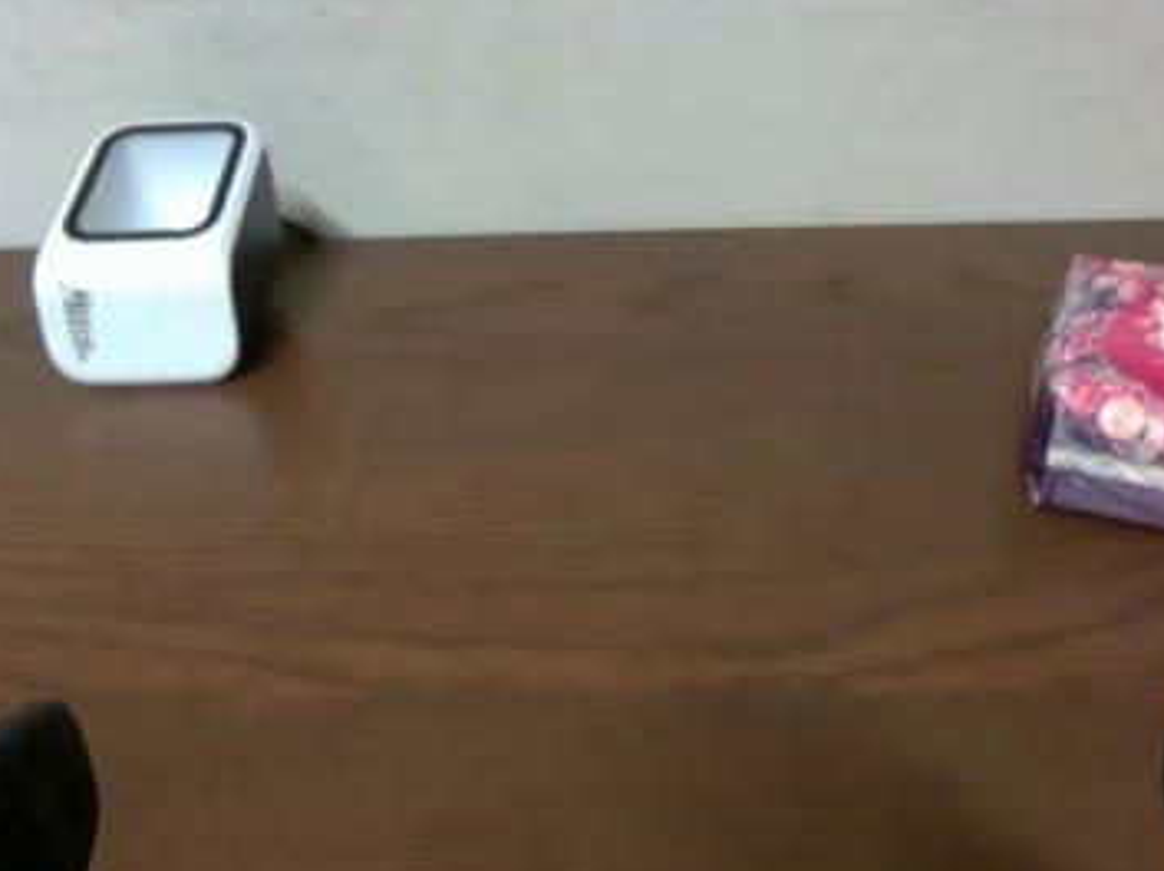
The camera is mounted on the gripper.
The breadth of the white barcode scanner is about 10 cm.
